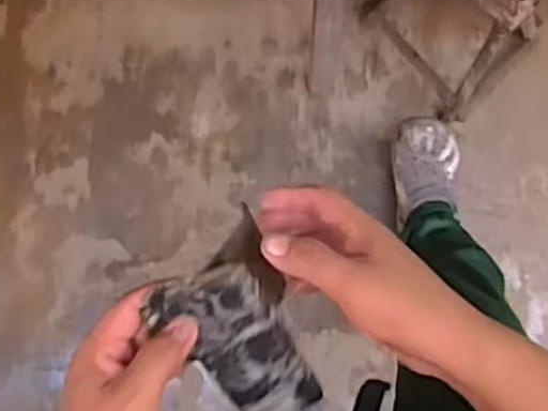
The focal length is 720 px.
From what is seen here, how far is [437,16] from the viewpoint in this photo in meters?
1.497

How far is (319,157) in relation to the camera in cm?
149.0

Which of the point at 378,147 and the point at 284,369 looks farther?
the point at 378,147

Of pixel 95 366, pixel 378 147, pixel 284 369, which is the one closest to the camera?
pixel 95 366

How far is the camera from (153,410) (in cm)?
42.4

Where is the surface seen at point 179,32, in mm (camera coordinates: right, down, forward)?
(-203, -370, 1524)

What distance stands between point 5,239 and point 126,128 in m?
0.332

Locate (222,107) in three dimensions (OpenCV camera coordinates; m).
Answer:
(-0.110, -0.208, 1.521)

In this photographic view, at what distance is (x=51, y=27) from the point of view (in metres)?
1.545

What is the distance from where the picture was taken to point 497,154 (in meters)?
1.476

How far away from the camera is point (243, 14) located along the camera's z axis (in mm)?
1524

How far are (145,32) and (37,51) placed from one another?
0.771 feet

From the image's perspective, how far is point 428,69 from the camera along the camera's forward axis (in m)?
1.421

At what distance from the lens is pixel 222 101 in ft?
4.995

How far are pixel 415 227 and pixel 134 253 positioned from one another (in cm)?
57.3

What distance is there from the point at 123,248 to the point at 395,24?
73.4cm

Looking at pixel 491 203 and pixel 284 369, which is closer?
pixel 284 369

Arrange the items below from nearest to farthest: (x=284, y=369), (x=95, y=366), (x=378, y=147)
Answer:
(x=95, y=366) < (x=284, y=369) < (x=378, y=147)

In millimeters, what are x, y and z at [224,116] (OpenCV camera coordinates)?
(-105, -190, 1519)

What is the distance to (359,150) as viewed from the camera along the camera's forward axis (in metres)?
1.445

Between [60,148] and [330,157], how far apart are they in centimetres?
56.1

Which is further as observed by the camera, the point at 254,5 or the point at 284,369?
the point at 254,5

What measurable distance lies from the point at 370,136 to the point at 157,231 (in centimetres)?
47.2
